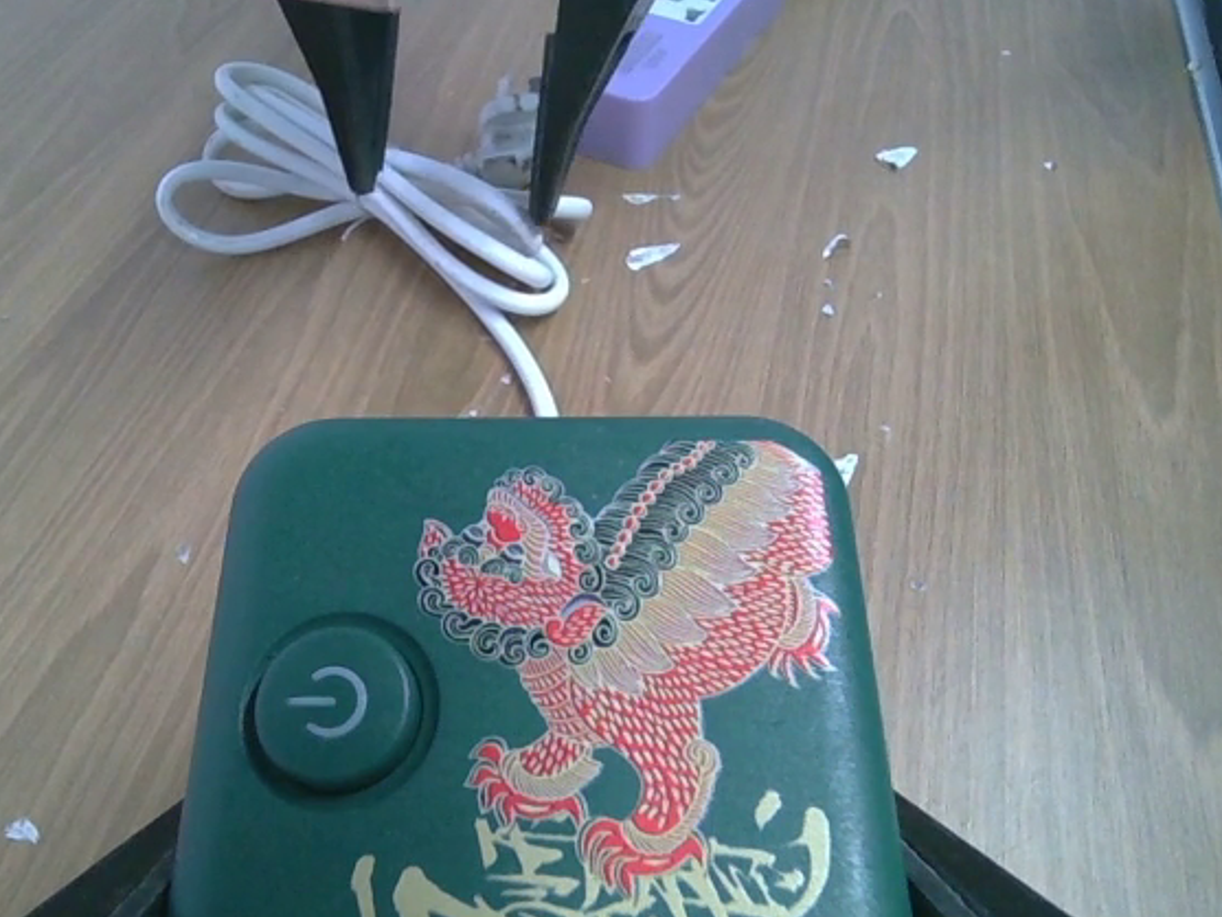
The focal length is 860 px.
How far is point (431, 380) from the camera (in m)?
0.294
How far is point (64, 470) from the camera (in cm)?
27.8
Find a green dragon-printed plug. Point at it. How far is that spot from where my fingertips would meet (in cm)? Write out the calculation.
Where the fingertips would meet: pixel (543, 824), depth: about 9.5 cm
Green dragon-printed plug: pixel (540, 727), depth: about 6.6 cm
Ahead = object depth - fingertip depth = 6.6 - 9.5 = -2.9 cm
Right of the fingertips: about 0.0 cm
Down from the fingertips: about -1.8 cm
Distance = sqrt(ahead^2 + right^2 + down^2) = sqrt((-2.9)^2 + 0.0^2 + (-1.8)^2) = 3.4 cm
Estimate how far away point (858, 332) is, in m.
0.299
